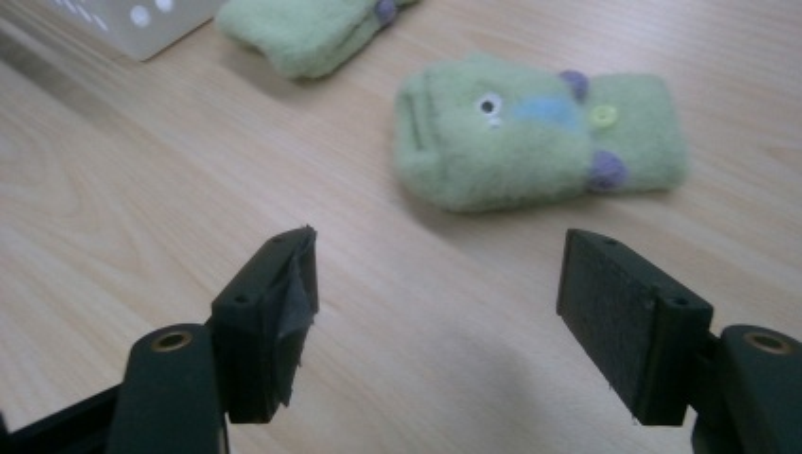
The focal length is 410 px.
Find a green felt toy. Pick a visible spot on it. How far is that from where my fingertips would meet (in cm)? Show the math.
Where the fingertips would meet: at (432, 251), depth ~ 11.2 cm
Green felt toy: at (519, 137), depth ~ 15.0 cm
Ahead = object depth - fingertip depth = 15.0 - 11.2 = 3.8 cm
Right of the fingertips ~ 3.5 cm
Down from the fingertips ~ -3.9 cm
Distance = sqrt(ahead**2 + right**2 + down**2) = sqrt(3.8**2 + 3.5**2 + (-3.9)**2) = 6.5 cm
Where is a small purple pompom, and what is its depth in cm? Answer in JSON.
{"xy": [577, 80], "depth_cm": 17.3}
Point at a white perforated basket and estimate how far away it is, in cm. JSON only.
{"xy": [137, 25], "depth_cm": 20.8}
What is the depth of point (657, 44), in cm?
19.6
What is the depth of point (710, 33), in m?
0.20
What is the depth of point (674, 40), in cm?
19.6
